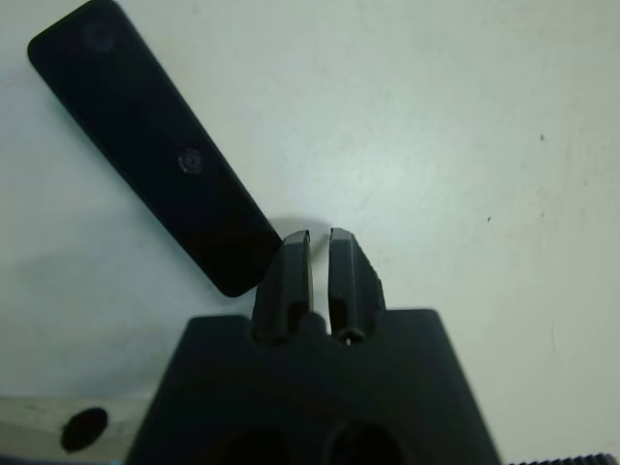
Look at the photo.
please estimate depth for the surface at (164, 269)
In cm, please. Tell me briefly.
The camera is separated from the surface at (164, 269) by 11.2 centimeters.

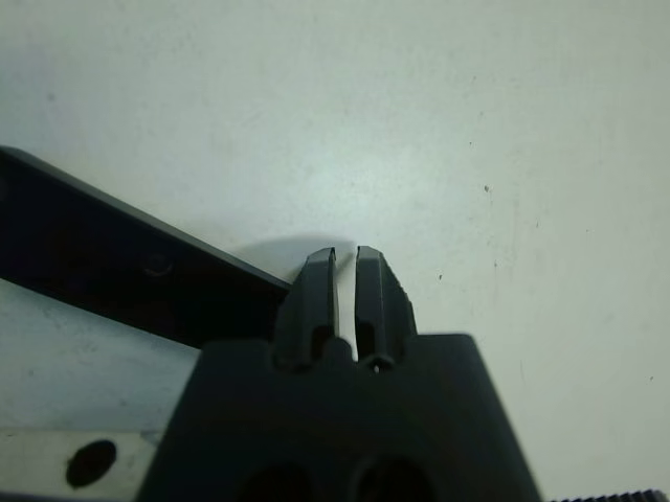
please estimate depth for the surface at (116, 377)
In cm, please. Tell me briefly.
The camera is separated from the surface at (116, 377) by 10.5 centimeters.

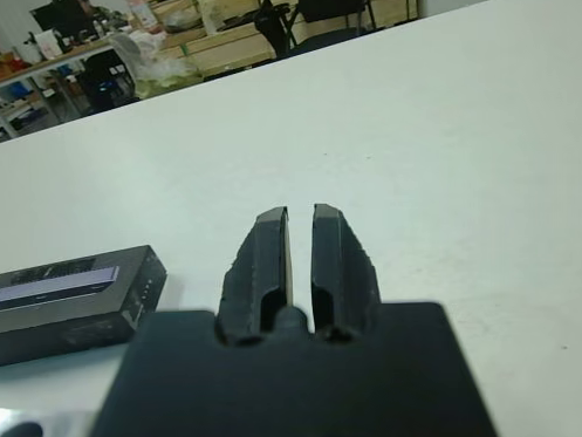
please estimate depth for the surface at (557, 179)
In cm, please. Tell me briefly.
The camera is separated from the surface at (557, 179) by 20.6 centimeters.

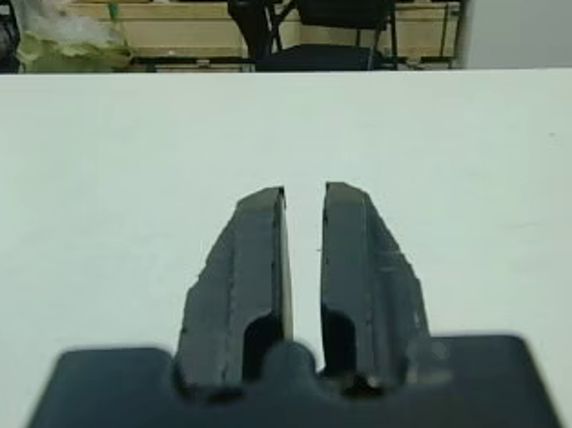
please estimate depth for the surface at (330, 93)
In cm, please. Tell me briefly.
The camera is separated from the surface at (330, 93) by 55.6 centimeters.

